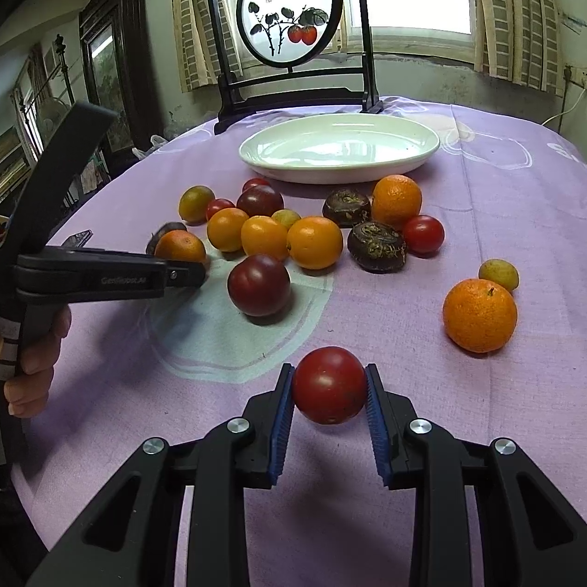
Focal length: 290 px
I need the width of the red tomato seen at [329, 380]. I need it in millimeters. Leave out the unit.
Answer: 29
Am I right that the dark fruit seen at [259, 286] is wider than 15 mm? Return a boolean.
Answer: true
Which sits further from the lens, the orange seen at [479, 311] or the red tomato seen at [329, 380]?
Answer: orange
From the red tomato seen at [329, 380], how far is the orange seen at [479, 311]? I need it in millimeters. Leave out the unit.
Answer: 85
